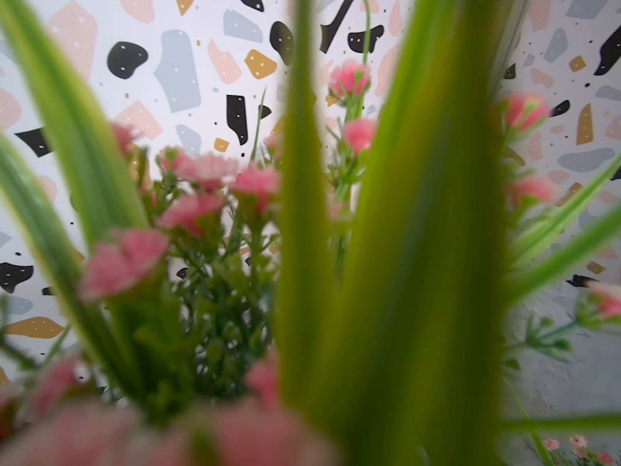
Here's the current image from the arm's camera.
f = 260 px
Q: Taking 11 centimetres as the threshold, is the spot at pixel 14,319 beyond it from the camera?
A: yes
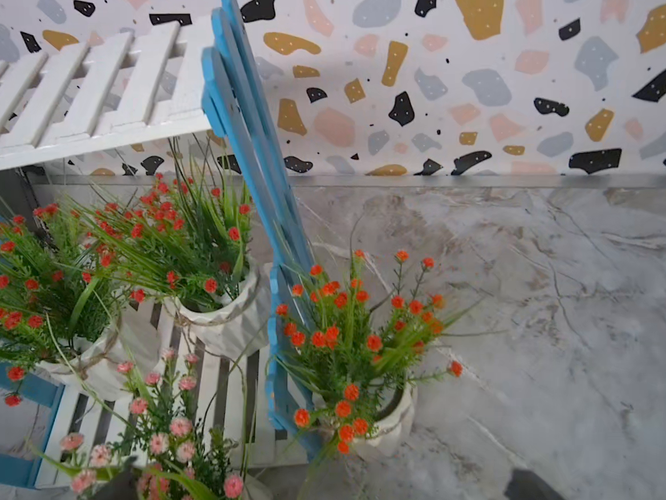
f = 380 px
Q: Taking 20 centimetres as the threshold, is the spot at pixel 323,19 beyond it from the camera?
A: yes
